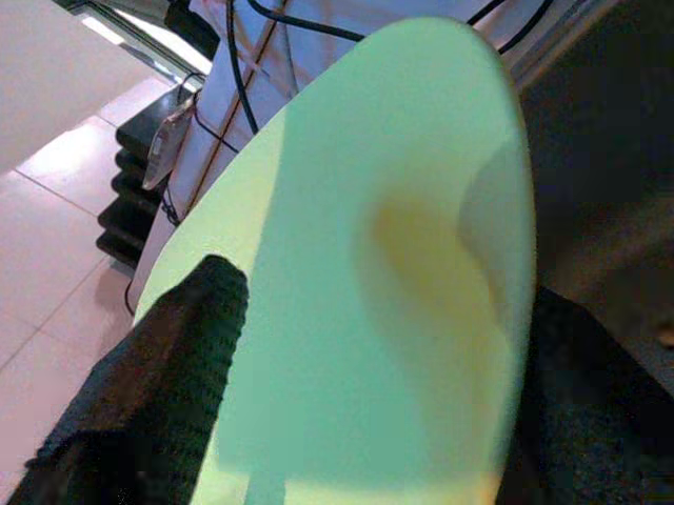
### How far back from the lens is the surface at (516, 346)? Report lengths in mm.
about 68 mm

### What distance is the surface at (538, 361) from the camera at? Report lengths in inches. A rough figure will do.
about 3 in

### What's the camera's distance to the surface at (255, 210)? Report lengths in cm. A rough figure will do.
about 22 cm

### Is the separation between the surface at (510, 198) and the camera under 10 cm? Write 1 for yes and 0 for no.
1

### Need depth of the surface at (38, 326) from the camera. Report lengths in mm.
about 794 mm

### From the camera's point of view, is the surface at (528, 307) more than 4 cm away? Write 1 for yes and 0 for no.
1

